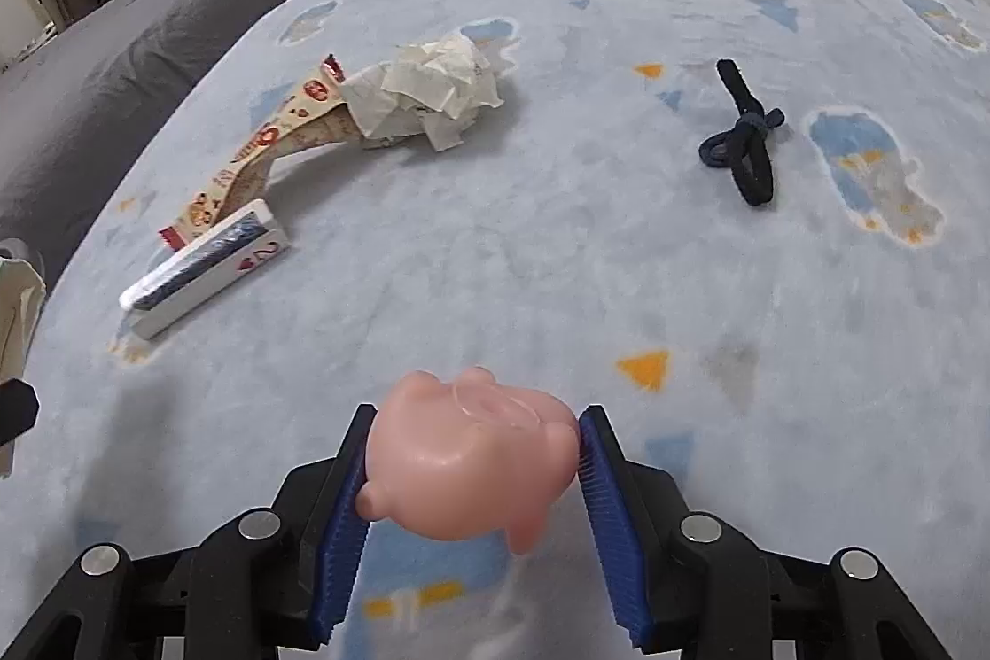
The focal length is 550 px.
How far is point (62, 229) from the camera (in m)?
0.504
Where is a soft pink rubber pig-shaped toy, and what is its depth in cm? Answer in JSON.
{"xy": [473, 455], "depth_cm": 9.3}
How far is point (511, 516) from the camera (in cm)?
9.7
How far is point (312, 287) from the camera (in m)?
0.220
